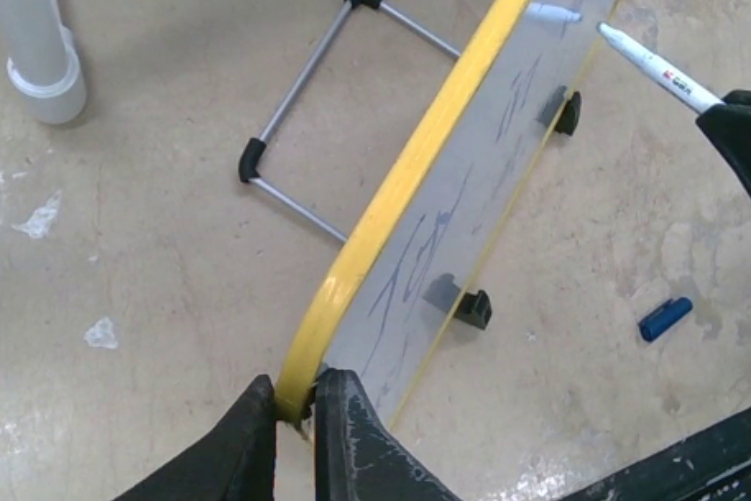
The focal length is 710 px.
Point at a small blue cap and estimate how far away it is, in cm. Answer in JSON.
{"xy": [664, 319], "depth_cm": 45.8}
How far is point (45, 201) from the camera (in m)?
0.38
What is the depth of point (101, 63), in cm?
40.2
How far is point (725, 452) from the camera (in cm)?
46.0
